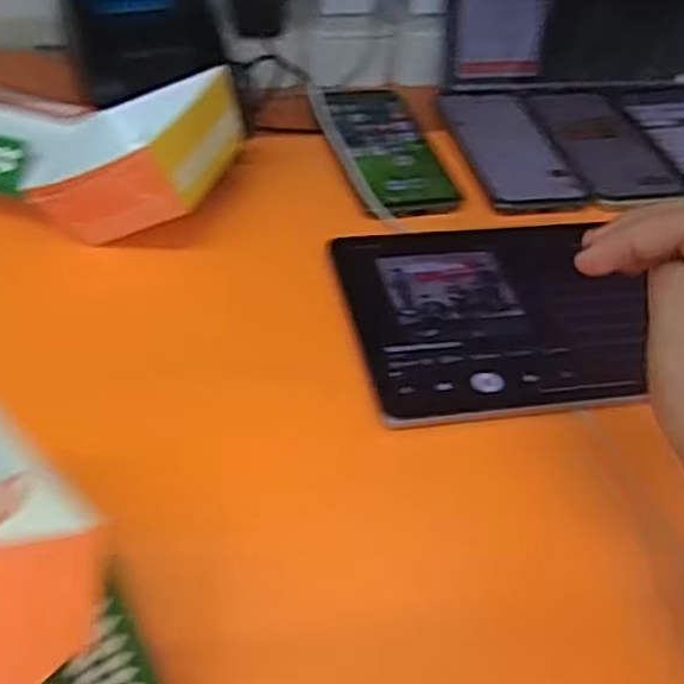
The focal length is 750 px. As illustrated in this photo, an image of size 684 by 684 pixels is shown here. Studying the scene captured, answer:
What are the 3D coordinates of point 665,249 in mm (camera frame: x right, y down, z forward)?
(118, -32, 286)

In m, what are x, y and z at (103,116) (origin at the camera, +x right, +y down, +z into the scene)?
(-0.172, -0.159, 0.555)

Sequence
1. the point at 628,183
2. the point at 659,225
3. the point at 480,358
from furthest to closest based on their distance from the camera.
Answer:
the point at 628,183
the point at 480,358
the point at 659,225

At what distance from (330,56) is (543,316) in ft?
1.123

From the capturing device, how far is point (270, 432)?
1.436ft

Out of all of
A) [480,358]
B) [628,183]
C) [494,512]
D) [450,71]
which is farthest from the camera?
[450,71]

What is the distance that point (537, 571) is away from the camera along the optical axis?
0.365 meters

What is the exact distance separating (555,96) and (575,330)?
298mm

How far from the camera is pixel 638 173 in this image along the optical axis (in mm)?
623

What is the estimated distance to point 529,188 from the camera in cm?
60.0

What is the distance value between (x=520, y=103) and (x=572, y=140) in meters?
0.059

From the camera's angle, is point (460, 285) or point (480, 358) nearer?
point (480, 358)

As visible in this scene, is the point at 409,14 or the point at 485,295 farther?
the point at 409,14

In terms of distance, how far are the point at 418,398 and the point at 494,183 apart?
0.245m

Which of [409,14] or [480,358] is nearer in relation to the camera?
[480,358]

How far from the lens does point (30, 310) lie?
0.479m

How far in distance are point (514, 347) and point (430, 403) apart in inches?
2.82

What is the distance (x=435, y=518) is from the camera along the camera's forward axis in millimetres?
398

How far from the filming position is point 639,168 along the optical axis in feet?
2.065

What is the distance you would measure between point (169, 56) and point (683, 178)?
1.353ft

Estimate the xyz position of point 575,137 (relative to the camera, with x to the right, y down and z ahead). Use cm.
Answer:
(19.1, -16.4, 65.1)

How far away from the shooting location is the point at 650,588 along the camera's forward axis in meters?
0.342

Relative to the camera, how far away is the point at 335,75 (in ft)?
2.291
